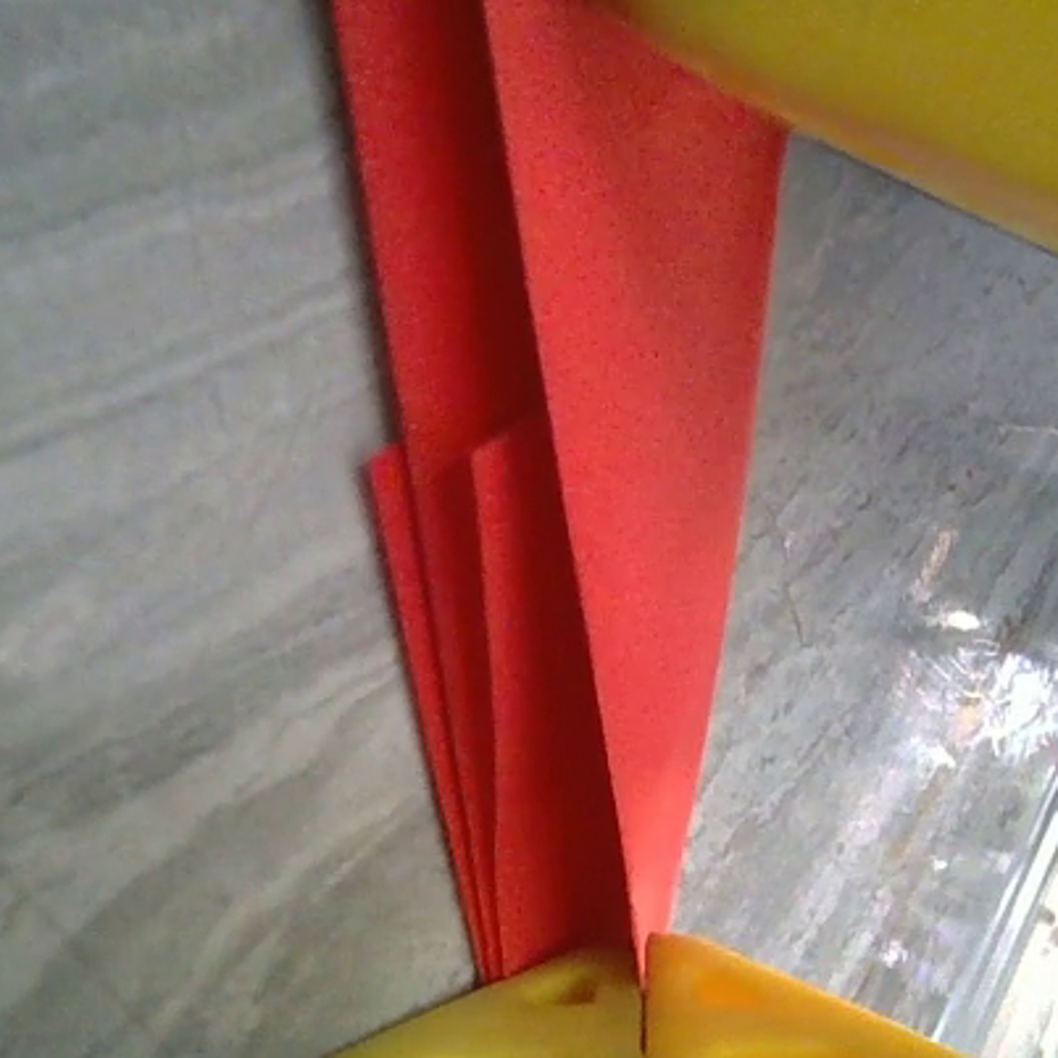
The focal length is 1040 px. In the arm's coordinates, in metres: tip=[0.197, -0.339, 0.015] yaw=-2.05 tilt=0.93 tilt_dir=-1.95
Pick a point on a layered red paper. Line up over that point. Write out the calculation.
Layered red paper: pixel (569, 201)
Going straight down, the gripper lands at: (589, 976)
Error right in the picture ≈ -0.005 m
Error up in the picture ≈ 0.067 m
Picture right, in the arm's axes = (cos(yaw), sin(yaw)) = (cos(-2.05), sin(-2.05)) = (-0.461, -0.887)
Picture up, in the arm's axes = (-sin(yaw), cos(yaw)) = (0.887, -0.461)
Move = error right × picture right + error up × picture up = -0.005 × (-0.461, -0.887) + 0.067 × (0.887, -0.461) = (0.062, -0.026) m
New position = tip + move = (0.197, -0.339) + (0.062, -0.026) = (0.259, -0.365) m
Length of the move = √(0.062² + (-0.026)²) = 0.067 m
Lined up to begin with (within 0.02 m)? 0.067 ≥ 0.02, so no
